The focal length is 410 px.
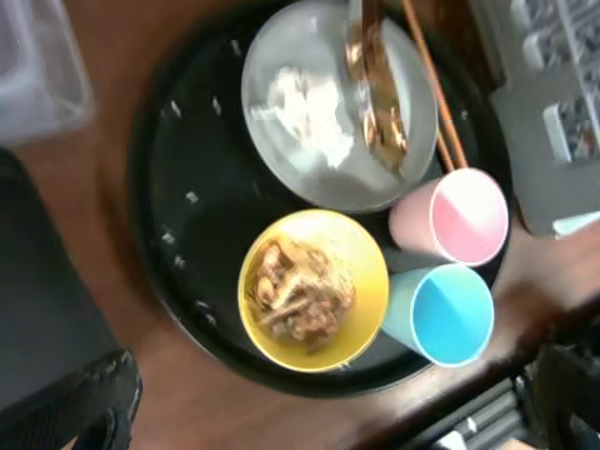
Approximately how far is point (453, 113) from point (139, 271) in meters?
0.33

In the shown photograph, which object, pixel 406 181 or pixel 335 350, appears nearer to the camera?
pixel 335 350

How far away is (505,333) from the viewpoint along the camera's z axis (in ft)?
1.38

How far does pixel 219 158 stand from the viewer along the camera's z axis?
33.6 cm

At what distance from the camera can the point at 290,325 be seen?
321 millimetres

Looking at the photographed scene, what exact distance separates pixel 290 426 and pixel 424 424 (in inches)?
5.27

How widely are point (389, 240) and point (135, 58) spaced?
0.857 ft

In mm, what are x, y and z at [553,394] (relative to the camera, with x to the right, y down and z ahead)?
(55, 37, 83)

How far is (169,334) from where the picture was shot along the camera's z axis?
0.32m

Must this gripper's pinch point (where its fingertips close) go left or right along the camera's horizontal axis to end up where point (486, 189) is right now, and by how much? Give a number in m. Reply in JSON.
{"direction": "right", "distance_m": 0.146}

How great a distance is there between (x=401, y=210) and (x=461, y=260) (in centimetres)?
6.7

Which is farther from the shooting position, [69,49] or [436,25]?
[436,25]

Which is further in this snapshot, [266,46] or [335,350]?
[266,46]

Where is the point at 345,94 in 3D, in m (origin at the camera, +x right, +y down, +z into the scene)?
(0.043, -0.119, 0.369)

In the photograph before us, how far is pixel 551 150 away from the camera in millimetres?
381

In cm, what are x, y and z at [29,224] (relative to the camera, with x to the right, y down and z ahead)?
(-17.9, 0.0, 28.8)

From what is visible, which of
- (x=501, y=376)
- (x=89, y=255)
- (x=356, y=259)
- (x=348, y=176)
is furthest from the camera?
(x=501, y=376)

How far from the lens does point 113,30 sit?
1.059 feet

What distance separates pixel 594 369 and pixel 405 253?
31.4cm

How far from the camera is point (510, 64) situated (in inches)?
15.47

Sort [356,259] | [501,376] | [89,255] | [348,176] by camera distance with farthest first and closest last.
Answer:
1. [501,376]
2. [348,176]
3. [356,259]
4. [89,255]

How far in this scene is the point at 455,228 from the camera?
1.144ft

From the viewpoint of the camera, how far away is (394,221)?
361 mm

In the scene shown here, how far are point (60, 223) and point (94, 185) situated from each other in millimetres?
34

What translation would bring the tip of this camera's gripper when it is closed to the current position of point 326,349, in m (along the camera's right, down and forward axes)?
(0.013, 0.065, 0.227)

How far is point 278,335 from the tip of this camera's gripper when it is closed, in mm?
233

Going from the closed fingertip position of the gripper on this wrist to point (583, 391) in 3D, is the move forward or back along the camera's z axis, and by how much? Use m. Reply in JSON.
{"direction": "back", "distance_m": 0.022}
